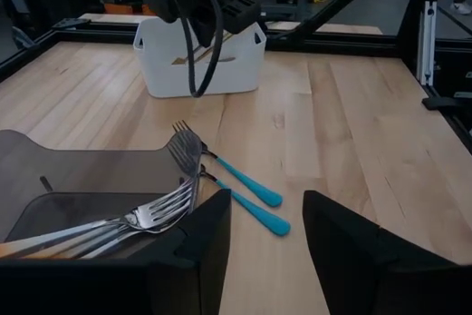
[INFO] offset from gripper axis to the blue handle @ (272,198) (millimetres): right 19; down 94
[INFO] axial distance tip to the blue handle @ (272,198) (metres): 0.18
